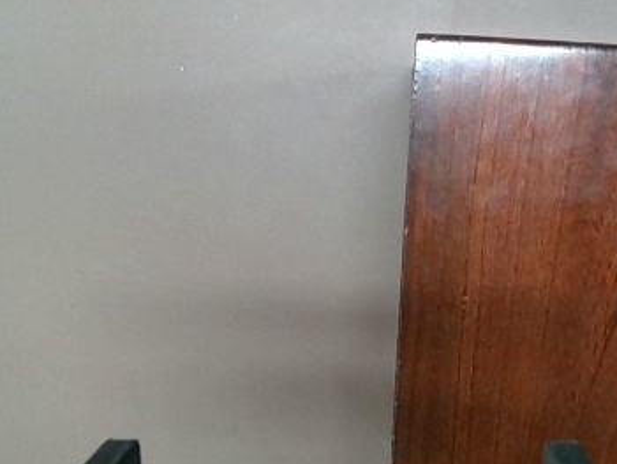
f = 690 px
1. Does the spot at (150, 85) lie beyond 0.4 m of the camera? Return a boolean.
True
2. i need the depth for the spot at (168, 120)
0.620 m from the camera.
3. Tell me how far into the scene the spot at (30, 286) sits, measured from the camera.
The depth is 0.660 m.
